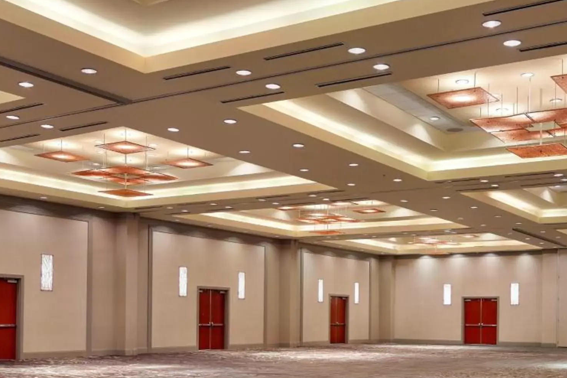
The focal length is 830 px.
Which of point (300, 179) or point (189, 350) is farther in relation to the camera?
point (189, 350)

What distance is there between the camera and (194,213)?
27.6 m

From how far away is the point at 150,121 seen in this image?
15054mm

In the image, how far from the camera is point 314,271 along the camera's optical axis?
3775cm

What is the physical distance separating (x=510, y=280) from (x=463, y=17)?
107 ft

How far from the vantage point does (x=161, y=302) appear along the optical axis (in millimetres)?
28750

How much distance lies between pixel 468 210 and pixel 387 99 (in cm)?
1046

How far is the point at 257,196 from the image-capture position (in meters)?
24.3

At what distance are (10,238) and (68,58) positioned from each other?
1432 centimetres

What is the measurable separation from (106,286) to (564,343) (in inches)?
833

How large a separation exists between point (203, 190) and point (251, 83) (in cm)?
1300

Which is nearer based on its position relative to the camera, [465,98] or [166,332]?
[465,98]

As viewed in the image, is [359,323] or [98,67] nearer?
[98,67]

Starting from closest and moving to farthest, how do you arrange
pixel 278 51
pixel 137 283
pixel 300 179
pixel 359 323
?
pixel 278 51, pixel 300 179, pixel 137 283, pixel 359 323

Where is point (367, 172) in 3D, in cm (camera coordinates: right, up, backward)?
(200, 38, -1965)

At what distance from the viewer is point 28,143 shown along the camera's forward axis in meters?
18.2

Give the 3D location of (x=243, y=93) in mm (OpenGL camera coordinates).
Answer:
(-612, 1479, -12914)

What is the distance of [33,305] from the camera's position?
24.9m

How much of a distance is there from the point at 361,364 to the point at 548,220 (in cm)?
937

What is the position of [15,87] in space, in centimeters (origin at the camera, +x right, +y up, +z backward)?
(-414, 156, -1298)

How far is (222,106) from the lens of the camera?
13787mm

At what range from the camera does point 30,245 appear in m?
24.9

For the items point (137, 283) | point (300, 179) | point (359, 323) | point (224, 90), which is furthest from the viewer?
point (359, 323)
